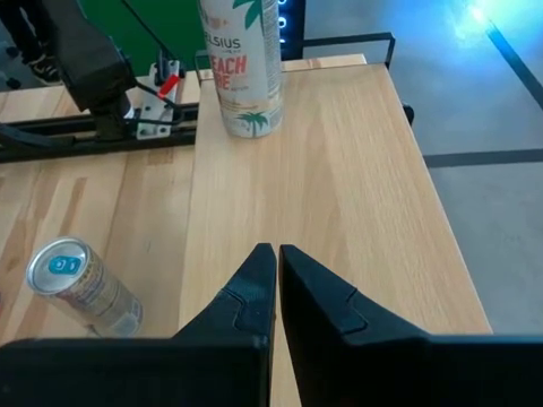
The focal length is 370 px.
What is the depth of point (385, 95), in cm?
35.8
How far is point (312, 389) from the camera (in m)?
0.072
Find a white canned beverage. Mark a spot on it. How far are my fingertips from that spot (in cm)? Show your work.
Where the fingertips would meet: pixel (284, 263), depth ≈ 10.9 cm
White canned beverage: pixel (239, 20), depth ≈ 25.2 cm
Forward = object depth - fingertip depth = 25.2 - 10.9 = 14.3 cm
Right of the fingertips ≈ -1.7 cm
Down from the fingertips ≈ -14.2 cm
Distance = √(forward² + right² + down²) = √(14.3² + (-1.7)² + (-14.2)²) = 20.2 cm
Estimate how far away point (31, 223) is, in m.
0.499
